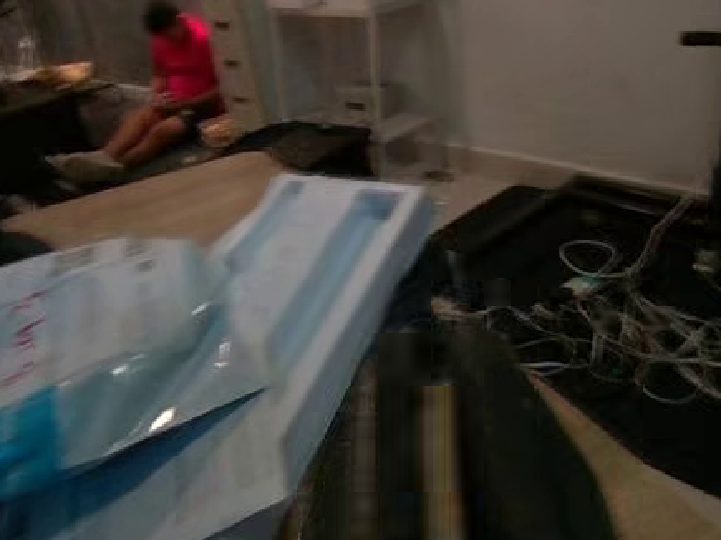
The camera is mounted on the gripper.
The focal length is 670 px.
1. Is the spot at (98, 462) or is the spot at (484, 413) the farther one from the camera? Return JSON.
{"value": "spot at (98, 462)"}
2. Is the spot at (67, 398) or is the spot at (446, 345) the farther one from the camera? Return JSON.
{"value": "spot at (67, 398)"}
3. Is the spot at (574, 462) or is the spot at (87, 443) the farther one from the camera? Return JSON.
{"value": "spot at (87, 443)"}
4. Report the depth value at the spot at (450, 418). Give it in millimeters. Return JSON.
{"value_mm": 80}
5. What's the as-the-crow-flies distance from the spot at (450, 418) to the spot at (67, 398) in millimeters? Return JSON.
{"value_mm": 228}
